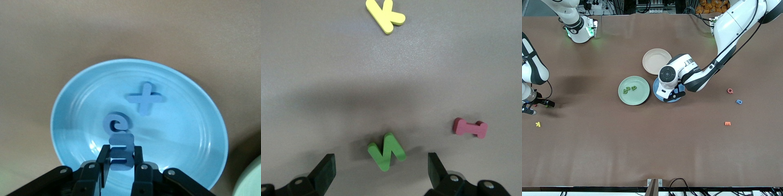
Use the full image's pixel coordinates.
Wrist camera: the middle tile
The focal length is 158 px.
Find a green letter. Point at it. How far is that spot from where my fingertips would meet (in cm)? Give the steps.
Where the fingertips would meet: pixel (381, 156), depth ≈ 16.4 cm
Green letter: pixel (386, 152), depth ≈ 15.7 cm
Forward = object depth − fingertip depth = 15.7 − 16.4 = -0.7 cm
Right of the fingertips ≈ 0.5 cm
Down from the fingertips ≈ -0.7 cm
Total distance = √(forward² + right² + down²) = √((-0.7)² + 0.5² + (-0.7)²) = 1.1 cm
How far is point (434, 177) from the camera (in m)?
0.126
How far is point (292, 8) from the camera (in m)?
0.139
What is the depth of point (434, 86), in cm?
15.6
